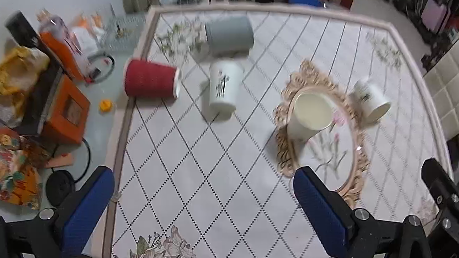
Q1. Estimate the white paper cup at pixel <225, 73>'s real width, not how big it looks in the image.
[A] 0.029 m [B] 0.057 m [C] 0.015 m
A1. B

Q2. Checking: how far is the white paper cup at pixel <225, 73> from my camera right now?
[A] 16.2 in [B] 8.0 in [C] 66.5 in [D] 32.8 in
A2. A

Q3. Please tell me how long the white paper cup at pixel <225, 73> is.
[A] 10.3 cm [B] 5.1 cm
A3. A

